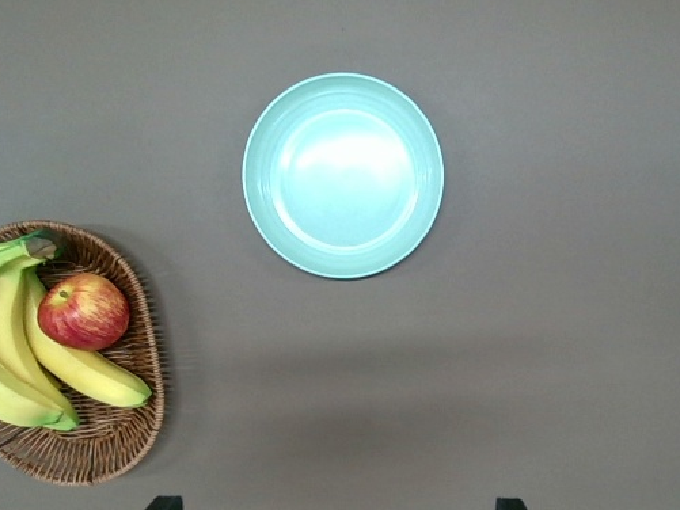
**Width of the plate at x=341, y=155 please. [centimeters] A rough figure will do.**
20

